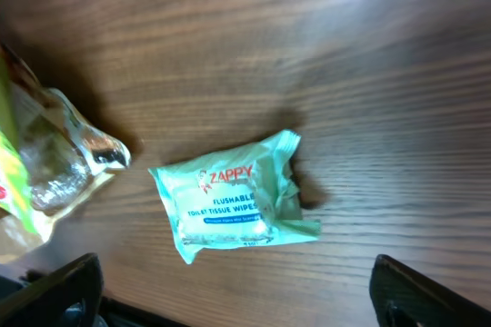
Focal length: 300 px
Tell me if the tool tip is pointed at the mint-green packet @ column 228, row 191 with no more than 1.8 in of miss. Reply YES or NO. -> YES
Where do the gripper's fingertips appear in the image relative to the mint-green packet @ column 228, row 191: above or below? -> below
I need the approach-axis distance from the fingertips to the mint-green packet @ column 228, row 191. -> ~85 mm
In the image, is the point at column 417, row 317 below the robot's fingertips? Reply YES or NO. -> YES
